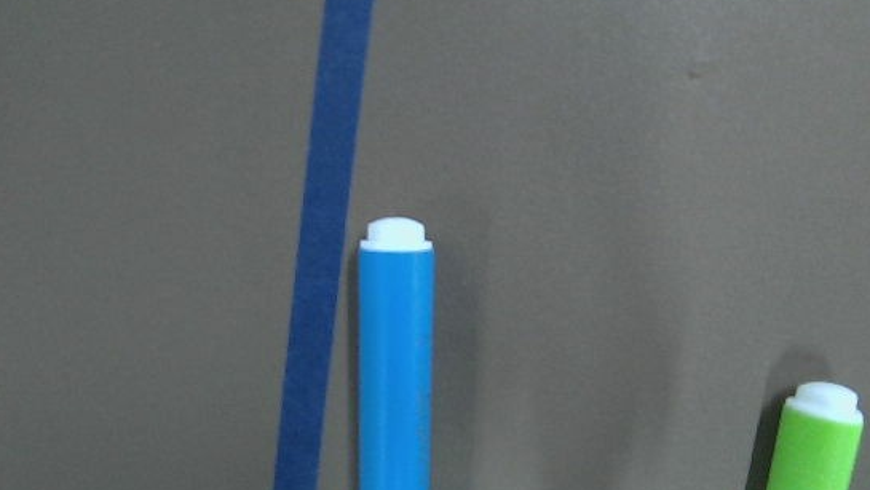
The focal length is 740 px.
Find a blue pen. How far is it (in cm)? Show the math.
Position in the image: (395, 254)
Opposite edges: (359, 466), (428, 466)
Span in the image = 428 - 359 = 69 px
Actual span ≈ 1.5 cm
Distance from the camera = focal length * actual span / span in the image = 740 * 1.5 / 69 = 16.1 cm
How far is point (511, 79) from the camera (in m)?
0.16
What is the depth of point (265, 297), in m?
0.17
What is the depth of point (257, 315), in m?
0.17
